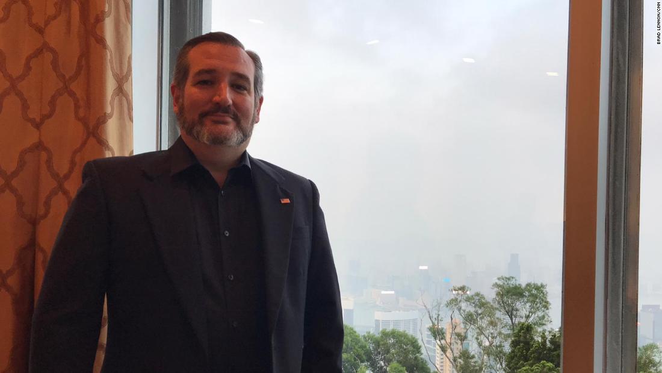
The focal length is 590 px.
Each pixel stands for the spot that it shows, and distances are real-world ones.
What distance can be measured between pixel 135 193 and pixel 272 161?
2.70 feet

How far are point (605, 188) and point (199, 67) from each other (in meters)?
1.13

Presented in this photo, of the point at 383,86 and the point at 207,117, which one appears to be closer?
the point at 207,117

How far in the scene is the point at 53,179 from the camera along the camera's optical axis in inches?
70.7

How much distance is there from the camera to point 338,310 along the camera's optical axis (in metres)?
1.56

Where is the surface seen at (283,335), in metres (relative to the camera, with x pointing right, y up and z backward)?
(-0.11, -0.35, -1.40)

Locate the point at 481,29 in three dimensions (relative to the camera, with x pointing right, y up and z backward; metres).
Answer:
(0.46, 0.49, -1.83)

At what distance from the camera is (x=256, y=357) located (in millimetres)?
1378

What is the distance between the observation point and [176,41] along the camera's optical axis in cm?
224

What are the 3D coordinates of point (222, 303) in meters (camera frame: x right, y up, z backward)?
(-0.25, -0.27, -1.37)

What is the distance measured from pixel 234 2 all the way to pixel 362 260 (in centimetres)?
108

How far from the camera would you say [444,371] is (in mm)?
1833

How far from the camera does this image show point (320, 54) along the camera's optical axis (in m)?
2.11

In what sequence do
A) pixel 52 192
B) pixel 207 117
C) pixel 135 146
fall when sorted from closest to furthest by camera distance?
pixel 207 117 < pixel 52 192 < pixel 135 146

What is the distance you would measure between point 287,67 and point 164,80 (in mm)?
485

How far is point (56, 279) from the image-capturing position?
1.32 m

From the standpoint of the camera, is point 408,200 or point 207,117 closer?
point 207,117

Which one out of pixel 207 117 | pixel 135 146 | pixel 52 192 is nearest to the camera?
pixel 207 117

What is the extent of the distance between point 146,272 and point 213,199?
0.23 m

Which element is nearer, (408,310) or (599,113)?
(599,113)

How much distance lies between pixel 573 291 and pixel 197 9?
1.64 meters

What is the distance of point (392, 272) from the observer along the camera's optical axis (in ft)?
6.39

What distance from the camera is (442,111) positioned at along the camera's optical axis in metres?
1.88
